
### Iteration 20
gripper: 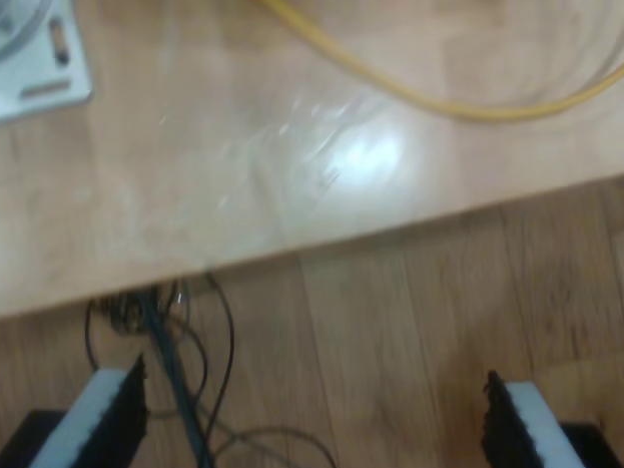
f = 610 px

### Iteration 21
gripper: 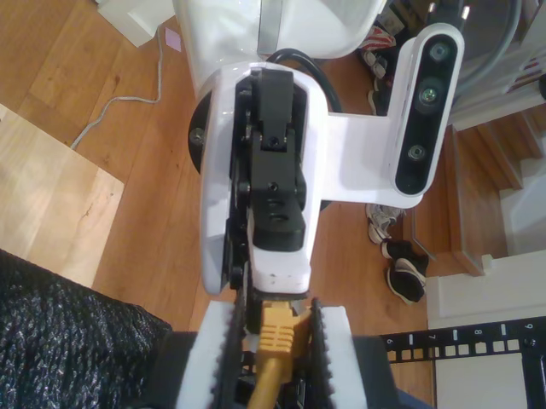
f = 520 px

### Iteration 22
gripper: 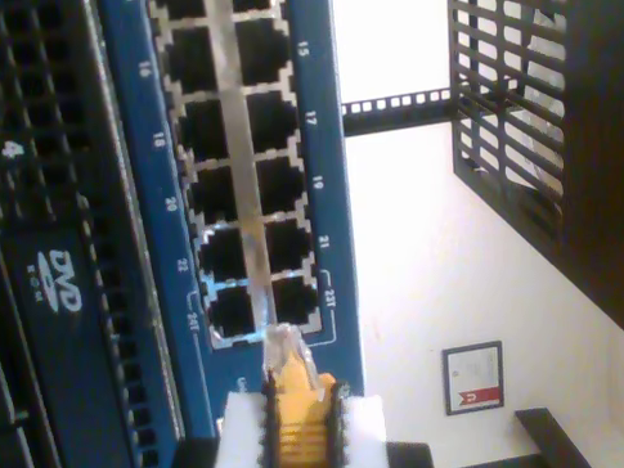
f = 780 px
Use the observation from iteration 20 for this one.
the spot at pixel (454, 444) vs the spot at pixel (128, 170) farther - the spot at pixel (454, 444)

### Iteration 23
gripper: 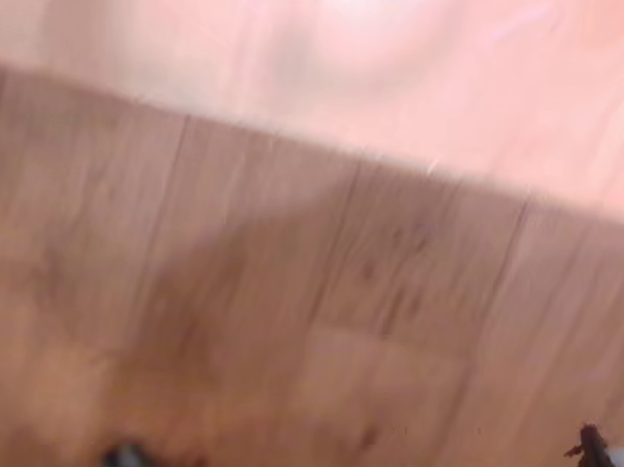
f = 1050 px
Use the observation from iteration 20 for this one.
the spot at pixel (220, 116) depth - 38.3 cm
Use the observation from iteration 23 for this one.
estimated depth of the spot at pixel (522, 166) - 32.8 cm
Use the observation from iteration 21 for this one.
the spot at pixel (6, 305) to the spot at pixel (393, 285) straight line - 264.6 cm
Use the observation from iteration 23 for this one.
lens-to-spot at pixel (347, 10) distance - 30.3 cm
